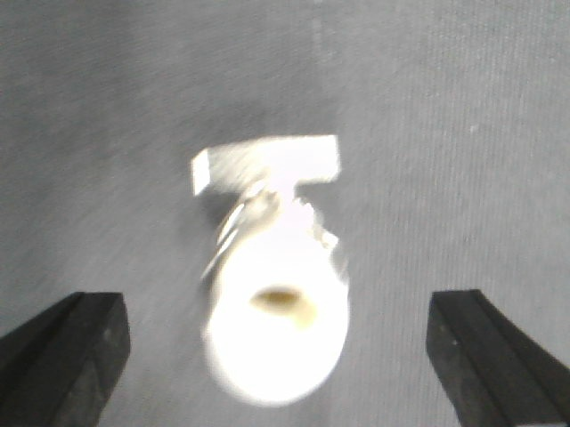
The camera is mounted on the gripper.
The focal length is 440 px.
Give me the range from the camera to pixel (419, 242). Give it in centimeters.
Roughly 18.3 centimeters

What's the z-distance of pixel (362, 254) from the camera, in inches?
Roughly 7.2 inches

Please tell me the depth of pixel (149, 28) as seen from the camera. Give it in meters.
Roughly 0.166 meters

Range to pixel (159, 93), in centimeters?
Roughly 17.1 centimeters

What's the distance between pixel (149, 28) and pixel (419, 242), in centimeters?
Roughly 13.7 centimeters

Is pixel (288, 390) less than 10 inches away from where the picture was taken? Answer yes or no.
Yes

